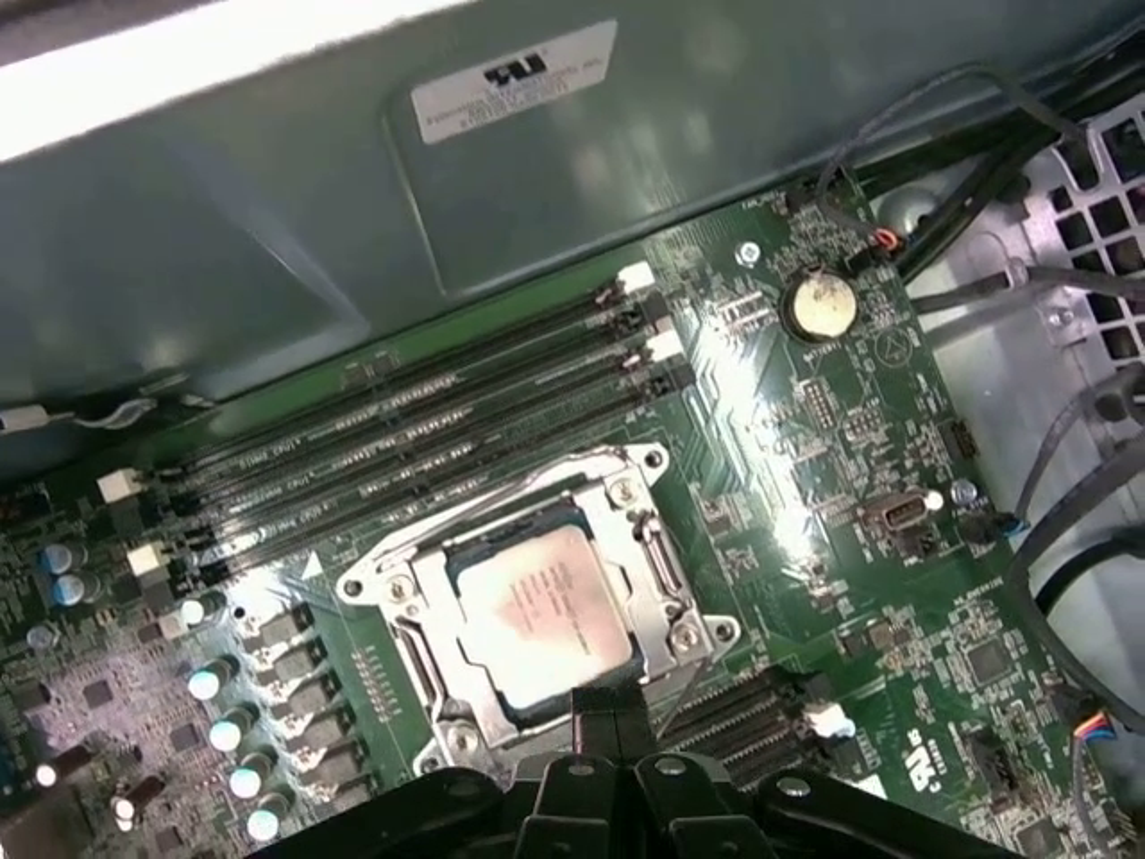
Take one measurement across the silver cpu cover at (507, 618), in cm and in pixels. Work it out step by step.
Real size ≈ 8.3 cm
Endpoints: (408, 669), (668, 538)
Size in the image = √((668 - 408)² + (669 - 538)²) = 291 px
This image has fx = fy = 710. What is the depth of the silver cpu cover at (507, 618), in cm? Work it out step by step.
Depth = focal length × real size / size in the image = 710 × 8.3 / 291 = 20.3 cm
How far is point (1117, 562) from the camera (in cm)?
23.9
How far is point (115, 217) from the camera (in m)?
0.092
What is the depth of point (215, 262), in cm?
11.9
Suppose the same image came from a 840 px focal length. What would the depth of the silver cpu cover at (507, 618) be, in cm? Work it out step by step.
Depth = focal length × real size / size in the image = 840 × 8.3 / 291 = 24.0 cm
